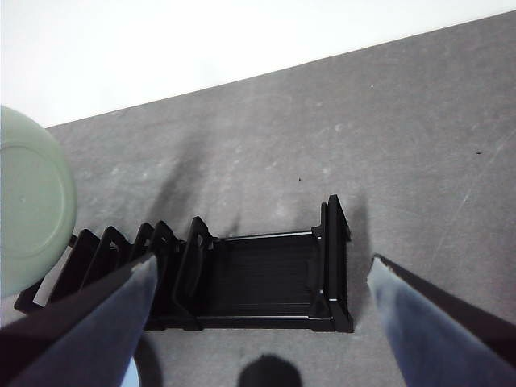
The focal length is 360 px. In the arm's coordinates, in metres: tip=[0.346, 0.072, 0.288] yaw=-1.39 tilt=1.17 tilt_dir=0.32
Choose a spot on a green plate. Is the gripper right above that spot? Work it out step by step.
Green plate: pixel (31, 201)
Spot straight below the gripper: below the picture
Offset right in the picture ≈ -0.259 m
Offset up in the picture ≈ 0.165 m
Picture right, in the arm's axes = (cos(yaw), sin(yaw)) = (cos(-1.39), sin(-1.39)) = (0.180, -0.984)
Picture up, in the arm's axes = (-sin(yaw), cos(yaw)) = (0.984, 0.180)
Move = offset right · picture right + offset up · picture up = -0.259 · (0.180, -0.984) + 0.165 · (0.984, 0.180) = (0.116, 0.285) m
Goal = tip + move = (0.346, 0.072) + (0.116, 0.285) = (0.462, 0.357) m
Distance to move = √(0.116² + 0.285²) = 0.308 m
Lined up (within 0.02 m)? 0.308 ≥ 0.02, so no
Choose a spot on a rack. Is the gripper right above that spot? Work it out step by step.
Rack: pixel (242, 278)
Spot straight below the gripper: below the picture
Offset right in the picture ≈ -0.110 m
Offset up in the picture ≈ 0.161 m
Picture right, in the arm's axes = (cos(yaw), sin(yaw)) = (cos(-1.39), sin(-1.39)) = (0.180, -0.984)
Picture up, in the arm's axes = (-sin(yaw), cos(yaw)) = (0.984, 0.180)
Move = offset right · picture right + offset up · picture up = -0.110 · (0.180, -0.984) + 0.161 · (0.984, 0.180) = (0.139, 0.137) m
Goal = tip + move = (0.346, 0.072) + (0.139, 0.137) = (0.485, 0.209) m
Distance to move = √(0.139² + 0.137²) = 0.195 m
Lined up (within 0.02 m)? 0.195 ≥ 0.02, so no
